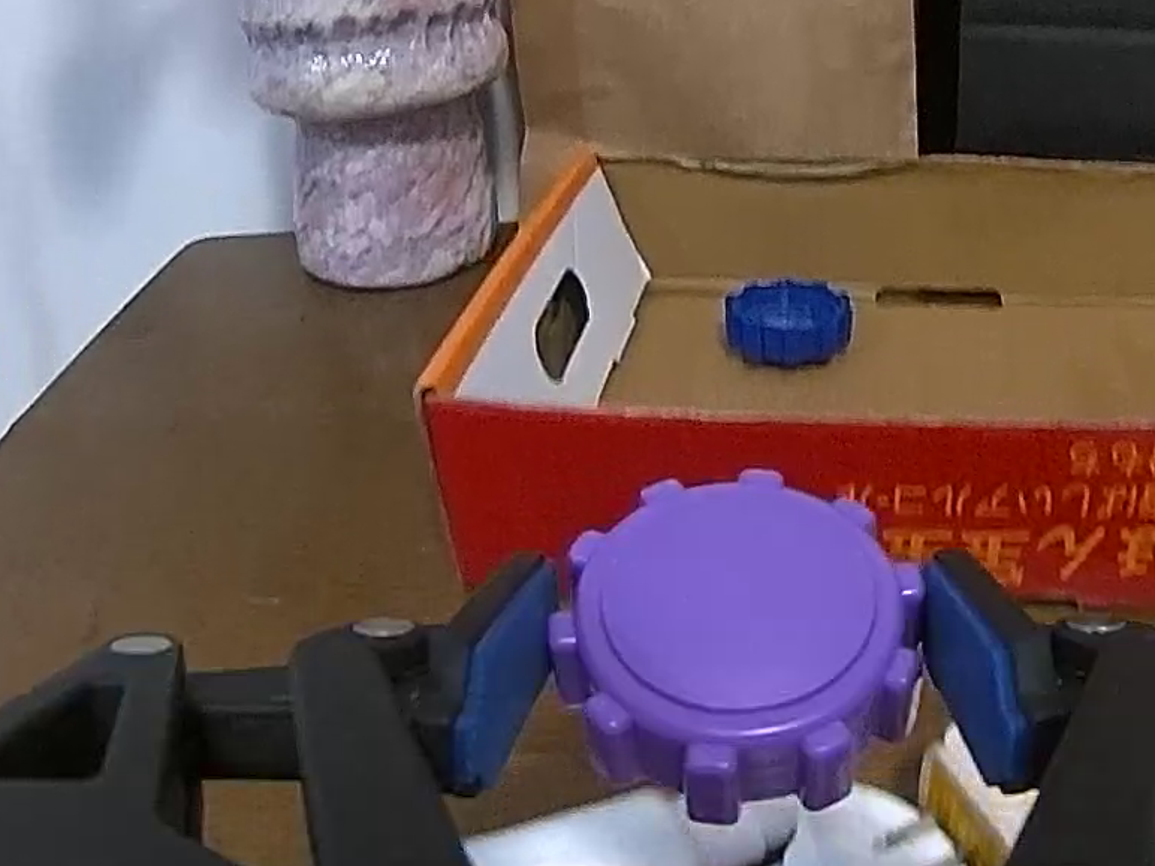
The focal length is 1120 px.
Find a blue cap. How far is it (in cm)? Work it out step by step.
Location: (786, 325)
Opposite edges: (724, 325), (855, 325)
Size in the image = 855 - 724 = 131 px
Physical size ≈ 5.5 cm
Distance from the camera = focal length * physical size / size in the image = 1120 * 5.5 / 131 = 47.0 cm
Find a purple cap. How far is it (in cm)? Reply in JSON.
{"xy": [738, 661], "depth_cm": 13.8}
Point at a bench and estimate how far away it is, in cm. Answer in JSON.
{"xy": [151, 486], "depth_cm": 38.9}
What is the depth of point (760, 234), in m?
0.522
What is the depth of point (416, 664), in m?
0.109
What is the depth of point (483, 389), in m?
0.343
